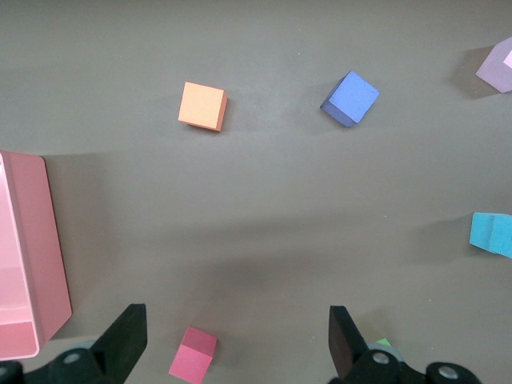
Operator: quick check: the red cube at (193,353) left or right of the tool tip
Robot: left
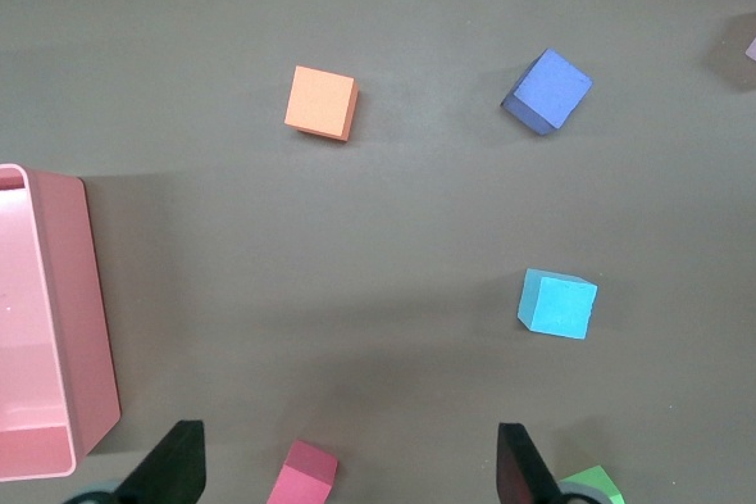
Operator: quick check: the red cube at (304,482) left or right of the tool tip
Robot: left
